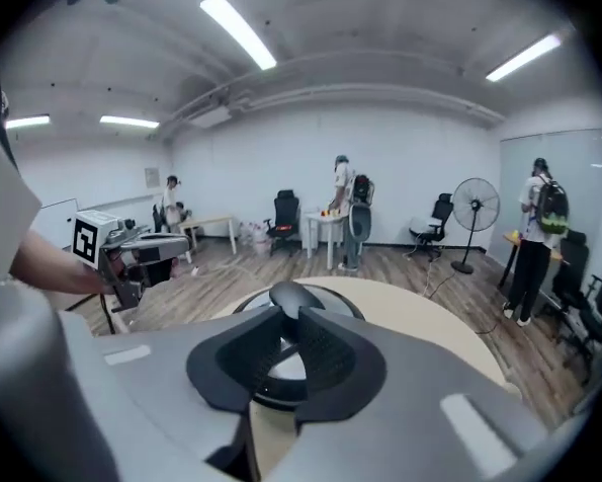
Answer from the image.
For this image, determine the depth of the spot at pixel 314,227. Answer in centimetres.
299.3
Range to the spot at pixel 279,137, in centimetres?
279.4
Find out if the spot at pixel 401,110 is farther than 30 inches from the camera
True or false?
True.
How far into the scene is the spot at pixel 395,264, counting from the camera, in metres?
2.322
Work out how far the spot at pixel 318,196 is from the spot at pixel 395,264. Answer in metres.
1.908
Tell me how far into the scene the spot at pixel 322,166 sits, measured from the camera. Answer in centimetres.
281.8
